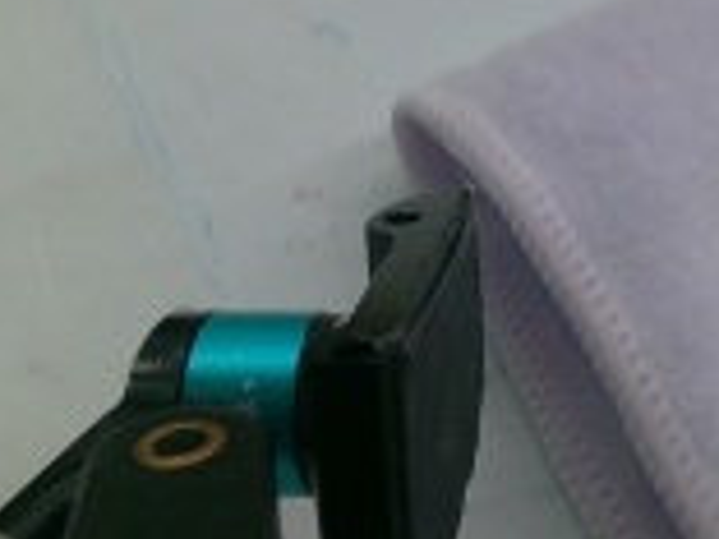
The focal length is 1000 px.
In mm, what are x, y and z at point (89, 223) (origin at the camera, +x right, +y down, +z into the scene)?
(-40, -7, 170)

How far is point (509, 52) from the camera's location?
0.552 ft

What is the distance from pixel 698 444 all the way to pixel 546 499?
25mm

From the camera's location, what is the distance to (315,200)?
0.169m

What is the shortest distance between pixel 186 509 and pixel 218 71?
128 mm

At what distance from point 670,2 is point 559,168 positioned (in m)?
0.047

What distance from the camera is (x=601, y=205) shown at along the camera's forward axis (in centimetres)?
14.8

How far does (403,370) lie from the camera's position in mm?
76

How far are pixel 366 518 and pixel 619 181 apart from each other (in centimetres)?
9.0

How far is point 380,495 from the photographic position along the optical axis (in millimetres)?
77

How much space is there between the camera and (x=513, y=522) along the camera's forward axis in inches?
5.54

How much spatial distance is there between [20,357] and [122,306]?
0.015 meters

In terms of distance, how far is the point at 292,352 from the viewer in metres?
0.082

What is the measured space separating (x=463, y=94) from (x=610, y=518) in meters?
0.069

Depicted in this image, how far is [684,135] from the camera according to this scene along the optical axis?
0.522 ft

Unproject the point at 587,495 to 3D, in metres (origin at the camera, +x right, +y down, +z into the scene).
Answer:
(0.032, 0.032, 0.140)

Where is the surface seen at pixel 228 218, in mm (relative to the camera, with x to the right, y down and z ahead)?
(-20, -8, 168)

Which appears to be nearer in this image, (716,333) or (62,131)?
(716,333)

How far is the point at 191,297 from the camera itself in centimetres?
16.2
